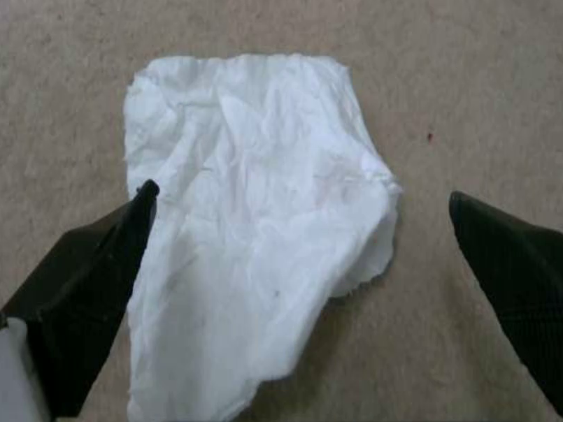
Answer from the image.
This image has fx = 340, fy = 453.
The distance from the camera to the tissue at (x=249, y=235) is 12.9 cm.
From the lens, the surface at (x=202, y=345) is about 11.7 cm away.
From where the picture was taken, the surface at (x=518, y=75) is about 20.4 cm away.
